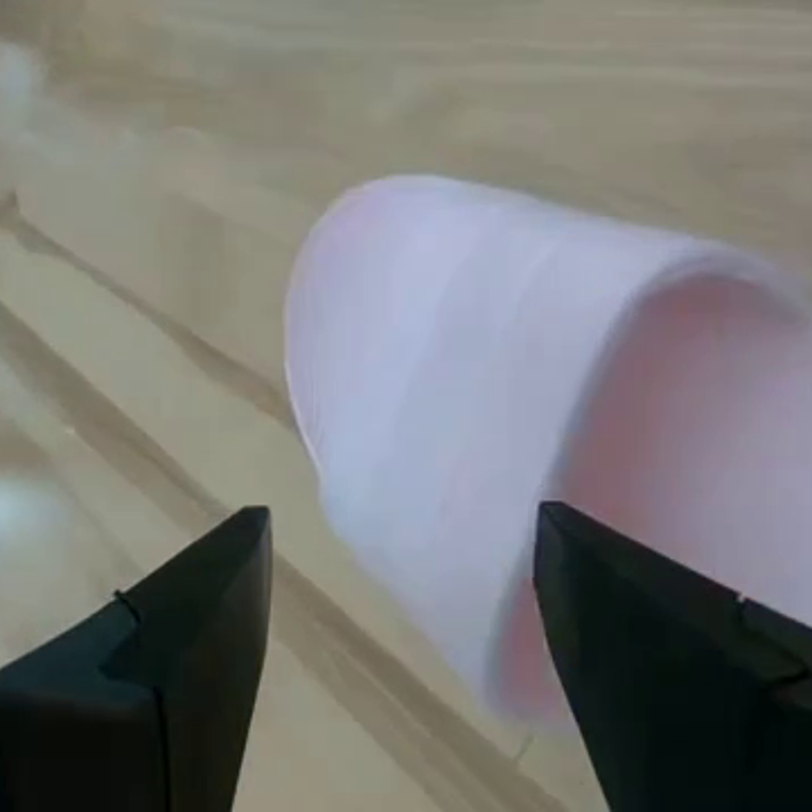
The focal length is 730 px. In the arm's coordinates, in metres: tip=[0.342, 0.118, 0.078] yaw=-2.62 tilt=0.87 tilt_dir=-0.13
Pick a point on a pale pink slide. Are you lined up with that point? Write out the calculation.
Pale pink slide: at (549, 352)
Going straight down, the gripper lands at: (495, 529)
Offset right in the image ≈ 0.012 m
Offset up in the image ≈ 0.030 m
Image right, in the arm's axes = (cos(yaw), sin(yaw)) = (cos(-2.62), sin(-2.62)) = (-0.867, -0.498)
Image up, in the arm's axes = (-sin(yaw), cos(yaw)) = (0.498, -0.867)
Move = offset right × image right + offset up × image up = 0.012 × (-0.867, -0.498) + 0.030 × (0.498, -0.867) = (0.005, -0.032) m
Goal = tip + move = (0.342, 0.118) + (0.005, -0.032) = (0.347, 0.086) m
Length of the move = √(0.005² + (-0.032)²) = 0.032 m
Lined up (within 0.02 m)? 0.032 ≥ 0.02, so no
